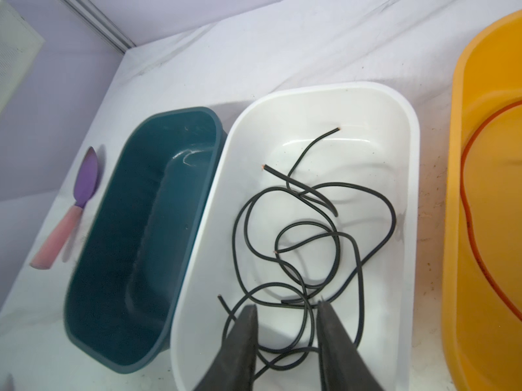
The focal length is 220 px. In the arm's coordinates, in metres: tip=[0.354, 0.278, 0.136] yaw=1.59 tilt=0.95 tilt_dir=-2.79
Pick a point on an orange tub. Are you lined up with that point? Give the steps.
Orange tub: pixel (518, 50)
Going straight down, the gripper lands at: (337, 302)
Gap right in the picture: about 0.156 m
Gap up in the picture: about 0.157 m
Picture right, in the arm's axes = (cos(yaw), sin(yaw)) = (cos(1.59), sin(1.59)) = (-0.019, 1.000)
Picture up, in the arm's axes = (-sin(yaw), cos(yaw)) = (-1.000, -0.019)
Move = gap right * picture right + gap up * picture up = 0.156 * (-0.019, 1.000) + 0.157 * (-1.000, -0.019) = (-0.160, 0.153) m
Goal = tip + move = (0.354, 0.278) + (-0.160, 0.153) = (0.194, 0.431) m
Distance to move = sqrt((-0.160)^2 + 0.153^2) = 0.221 m
Lined up (within 0.02 m)? 0.221 >= 0.02, so no
